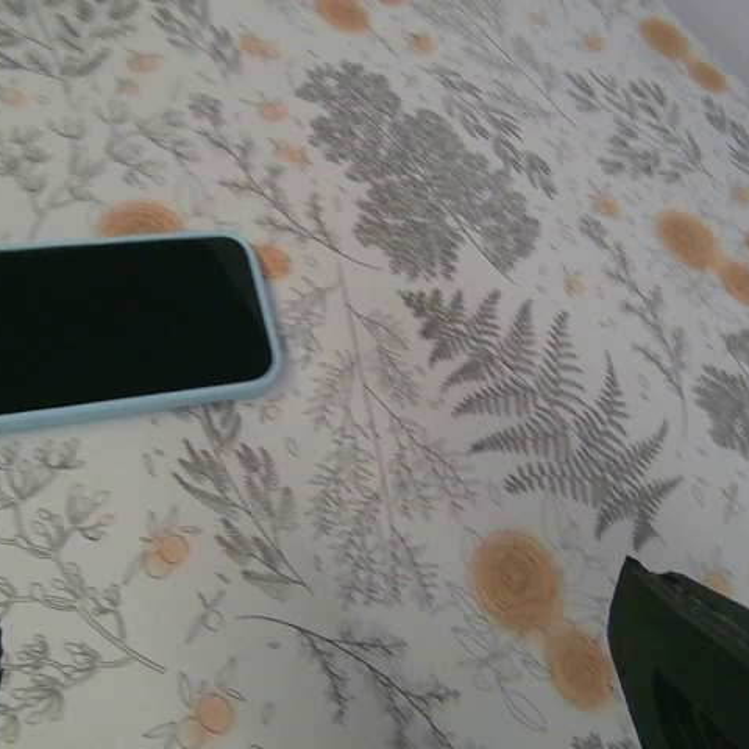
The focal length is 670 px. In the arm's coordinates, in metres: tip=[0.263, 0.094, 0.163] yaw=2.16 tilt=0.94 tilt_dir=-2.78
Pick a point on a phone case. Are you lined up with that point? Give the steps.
Phone case: pixel (31, 420)
Spot straight below the gripper: (188, 674)
Gap right in the picture ≈ -0.065 m
Gap up in the picture ≈ 0.082 m
Picture right, in the arm's axes = (cos(yaw), sin(yaw)) = (cos(2.16), sin(2.16)) = (-0.556, 0.831)
Picture up, in the arm's axes = (-sin(yaw), cos(yaw)) = (-0.831, -0.556)
Move = gap right × picture right + gap up × picture up = -0.065 × (-0.556, 0.831) + 0.082 × (-0.831, -0.556) = (-0.032, -0.100) m
Goal = tip + move = (0.263, 0.094) + (-0.032, -0.100) = (0.231, -0.006) m
Length of the move = √((-0.032)² + (-0.100)²) = 0.105 m
Lined up (within 0.02 m)? 0.105 ≥ 0.02, so no
